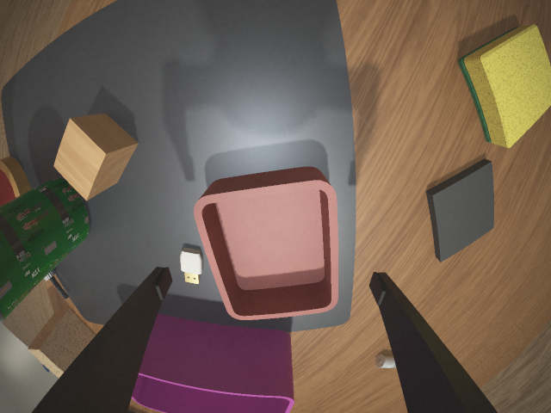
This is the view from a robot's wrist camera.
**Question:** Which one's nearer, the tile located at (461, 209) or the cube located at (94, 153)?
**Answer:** the cube

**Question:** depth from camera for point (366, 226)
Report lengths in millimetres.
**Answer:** about 170 mm

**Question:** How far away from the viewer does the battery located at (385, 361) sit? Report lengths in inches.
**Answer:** about 8.9 in

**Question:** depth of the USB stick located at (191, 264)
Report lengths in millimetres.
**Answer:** about 174 mm

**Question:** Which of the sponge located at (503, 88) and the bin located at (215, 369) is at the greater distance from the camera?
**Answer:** the bin

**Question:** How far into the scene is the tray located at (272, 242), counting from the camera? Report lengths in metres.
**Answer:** about 0.171 m

